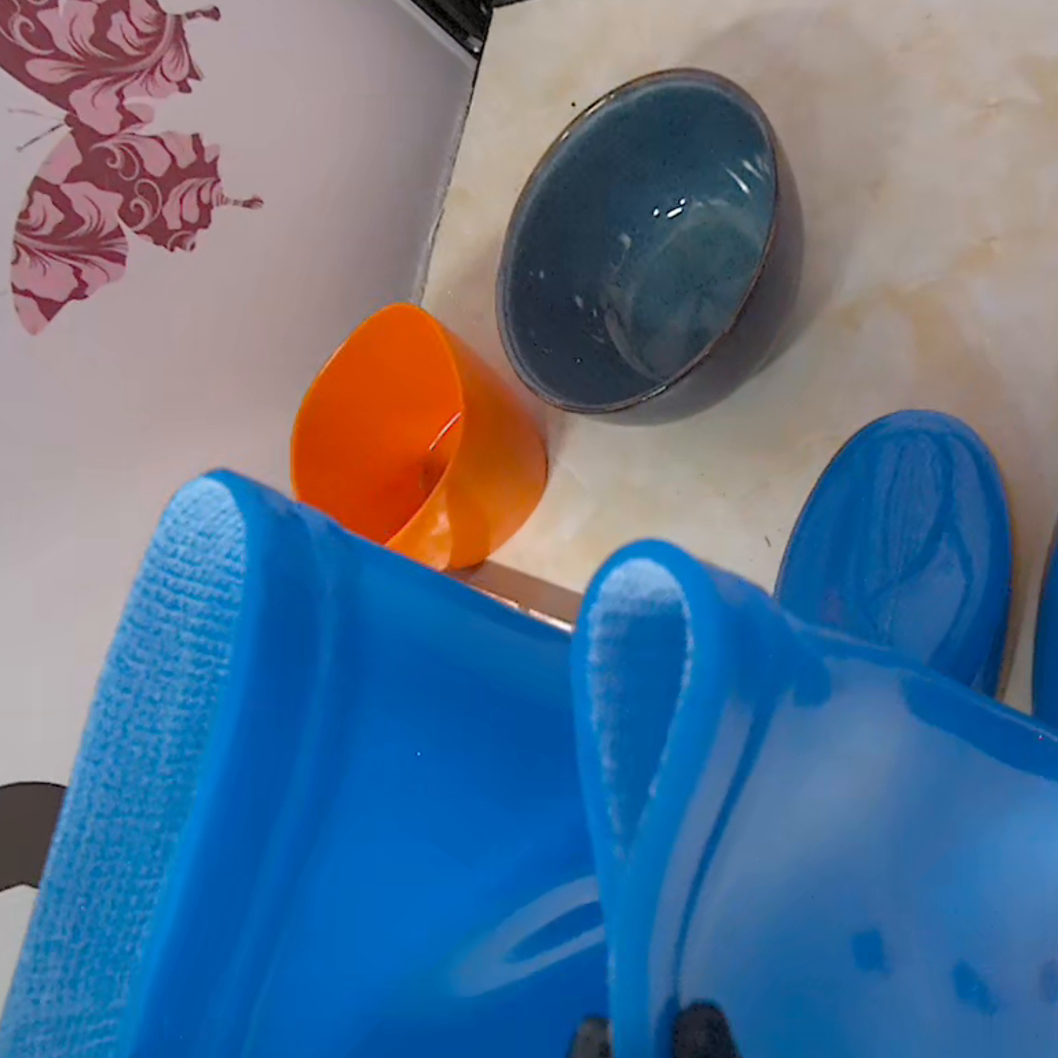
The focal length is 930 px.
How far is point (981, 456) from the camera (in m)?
0.313
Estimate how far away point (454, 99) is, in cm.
62.8
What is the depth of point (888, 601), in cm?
30.7
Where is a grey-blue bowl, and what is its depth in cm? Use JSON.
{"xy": [651, 260], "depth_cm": 43.7}
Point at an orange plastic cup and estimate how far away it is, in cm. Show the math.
Pixel: (412, 443)
Opposite edges: (320, 370), (514, 531)
Size in pixels = sqrt((514 - 320)^2 + (531 - 370)^2) = 252 px
True size: about 12.6 cm
Depth = focal length * true size / size in pixels = 930 * 12.6 / 252 = 46.5 cm
